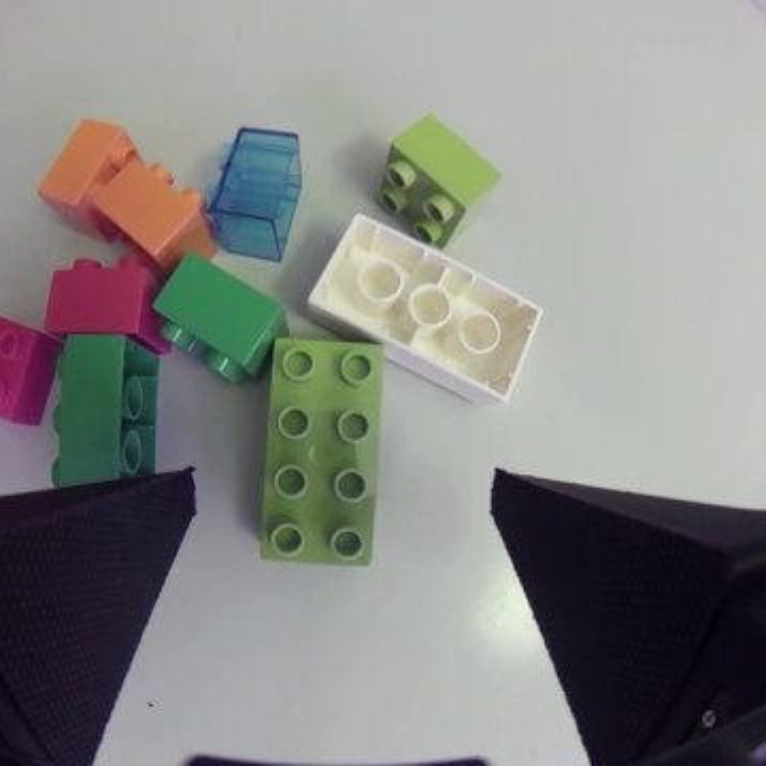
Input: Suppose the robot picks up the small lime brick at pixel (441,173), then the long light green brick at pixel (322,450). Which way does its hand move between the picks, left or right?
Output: Left
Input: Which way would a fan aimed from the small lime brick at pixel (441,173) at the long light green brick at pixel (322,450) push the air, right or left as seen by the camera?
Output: Left
